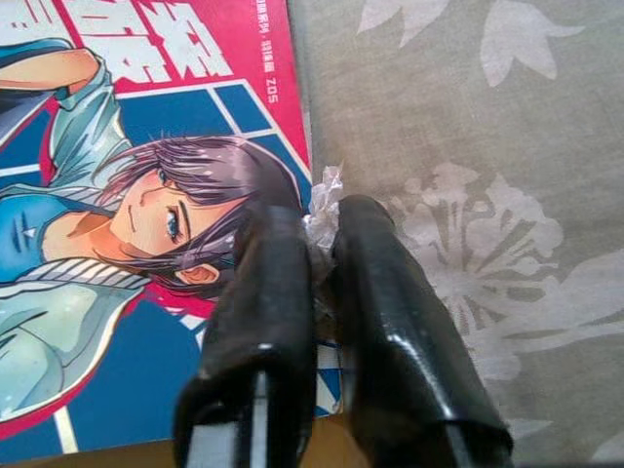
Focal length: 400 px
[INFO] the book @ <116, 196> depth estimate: 10.5 centimetres.
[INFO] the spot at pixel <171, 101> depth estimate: 11.4 centimetres.
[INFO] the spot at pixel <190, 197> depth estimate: 10.3 centimetres.
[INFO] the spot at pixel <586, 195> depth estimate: 10.7 centimetres.
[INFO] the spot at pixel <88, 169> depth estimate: 10.9 centimetres.
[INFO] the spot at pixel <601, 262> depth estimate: 10.2 centimetres.
